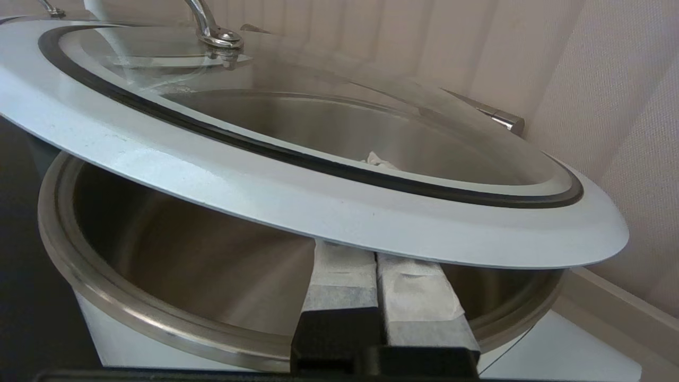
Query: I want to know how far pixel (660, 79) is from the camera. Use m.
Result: about 0.257 metres
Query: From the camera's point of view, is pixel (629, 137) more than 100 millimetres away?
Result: yes
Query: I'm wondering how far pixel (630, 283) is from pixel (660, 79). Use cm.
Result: about 17.2 centimetres
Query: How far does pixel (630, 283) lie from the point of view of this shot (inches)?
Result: about 11.8 inches
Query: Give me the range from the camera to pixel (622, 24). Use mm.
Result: about 268 millimetres
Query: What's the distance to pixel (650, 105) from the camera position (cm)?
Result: about 26.3 centimetres
